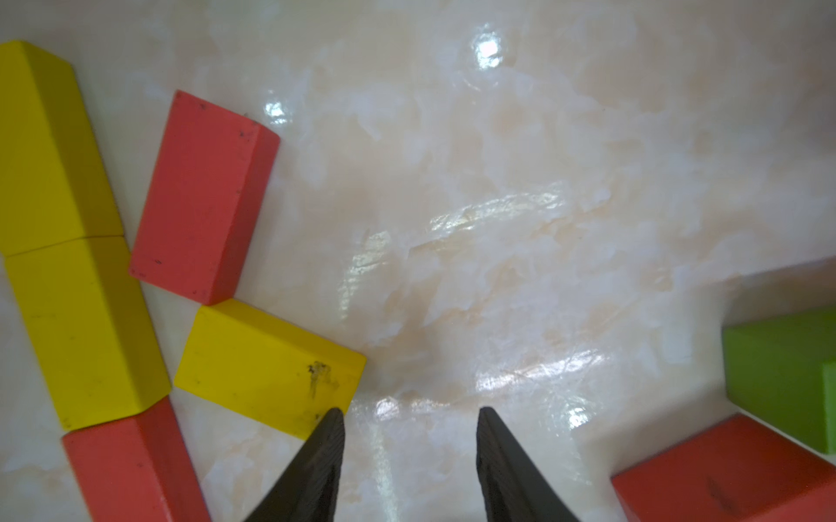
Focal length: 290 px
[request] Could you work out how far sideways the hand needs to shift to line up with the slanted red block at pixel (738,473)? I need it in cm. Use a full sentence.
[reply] The sideways correction needed to align the end effector with the slanted red block at pixel (738,473) is 11.5cm right.
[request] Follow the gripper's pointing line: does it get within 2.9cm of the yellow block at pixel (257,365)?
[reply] no
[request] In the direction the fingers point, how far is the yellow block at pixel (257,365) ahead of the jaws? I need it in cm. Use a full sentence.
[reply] Counting only the direction the gripper points, the yellow block at pixel (257,365) is ahead of the jaw tips by 1.4cm.
